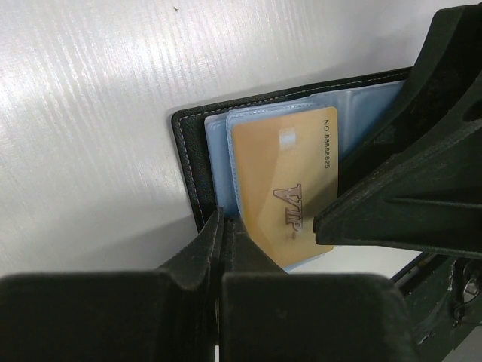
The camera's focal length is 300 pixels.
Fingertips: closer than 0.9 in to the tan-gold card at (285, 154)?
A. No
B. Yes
A
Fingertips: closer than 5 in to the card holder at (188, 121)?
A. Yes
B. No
A
